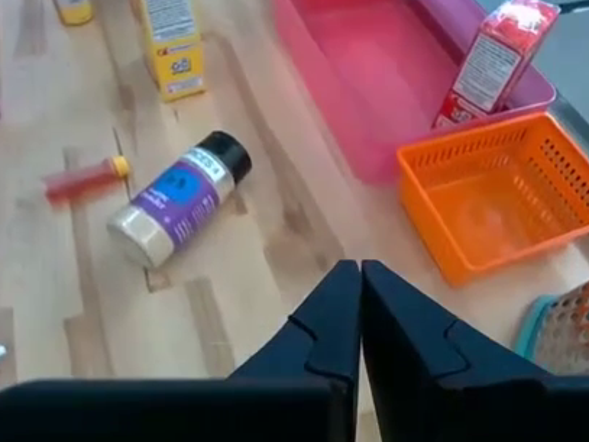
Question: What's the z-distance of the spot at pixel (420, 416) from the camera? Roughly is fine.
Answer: 6 cm

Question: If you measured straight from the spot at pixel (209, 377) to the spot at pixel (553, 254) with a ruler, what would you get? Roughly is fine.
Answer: 29 cm

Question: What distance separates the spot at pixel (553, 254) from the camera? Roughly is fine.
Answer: 38 cm

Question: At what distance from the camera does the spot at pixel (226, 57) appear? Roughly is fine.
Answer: 49 cm

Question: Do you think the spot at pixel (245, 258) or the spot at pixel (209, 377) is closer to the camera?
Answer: The spot at pixel (209, 377)

